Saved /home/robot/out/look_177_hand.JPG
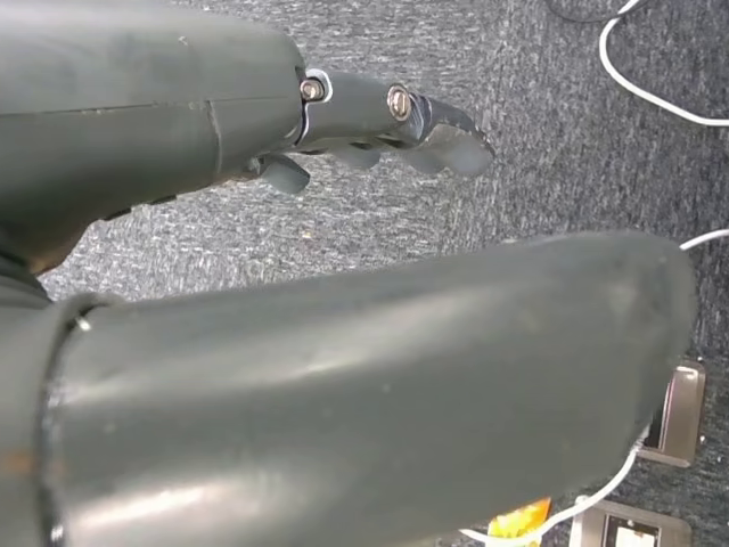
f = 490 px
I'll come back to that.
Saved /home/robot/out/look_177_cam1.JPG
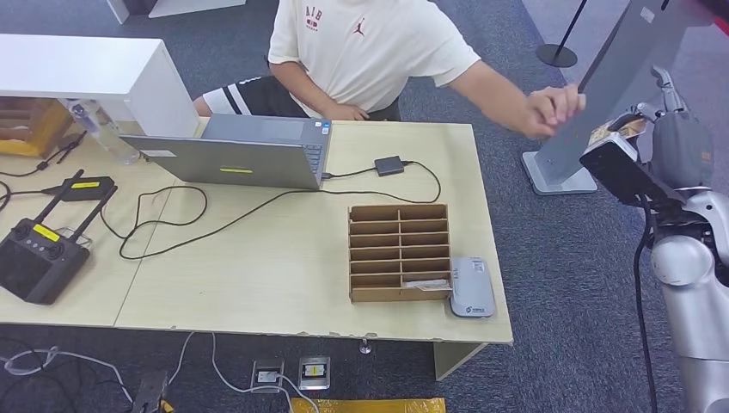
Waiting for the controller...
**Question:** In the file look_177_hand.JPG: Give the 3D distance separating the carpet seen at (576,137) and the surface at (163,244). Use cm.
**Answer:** 46.7 cm

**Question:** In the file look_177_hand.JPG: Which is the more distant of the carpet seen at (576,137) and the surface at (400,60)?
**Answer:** the surface at (400,60)

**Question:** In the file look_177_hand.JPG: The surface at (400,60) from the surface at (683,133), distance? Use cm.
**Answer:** 28.2 cm

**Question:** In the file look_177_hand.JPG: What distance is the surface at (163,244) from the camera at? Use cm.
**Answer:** 58.7 cm

